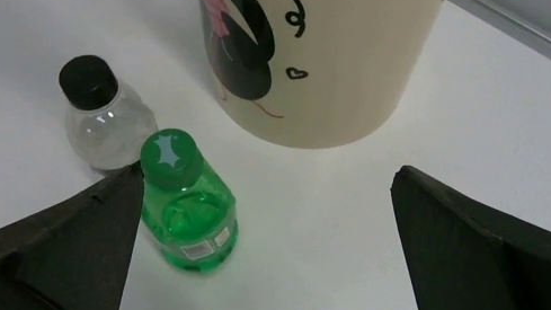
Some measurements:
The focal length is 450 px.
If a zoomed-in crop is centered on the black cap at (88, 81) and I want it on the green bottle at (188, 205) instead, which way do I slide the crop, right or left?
right
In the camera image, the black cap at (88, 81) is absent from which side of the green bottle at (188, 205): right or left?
right
